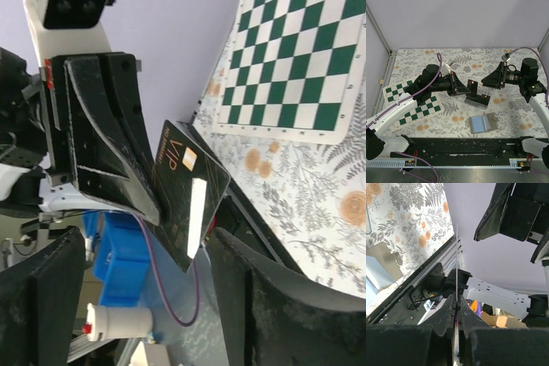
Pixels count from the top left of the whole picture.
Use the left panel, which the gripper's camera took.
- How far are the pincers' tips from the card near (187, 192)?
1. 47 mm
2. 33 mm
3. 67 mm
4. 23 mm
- 1.
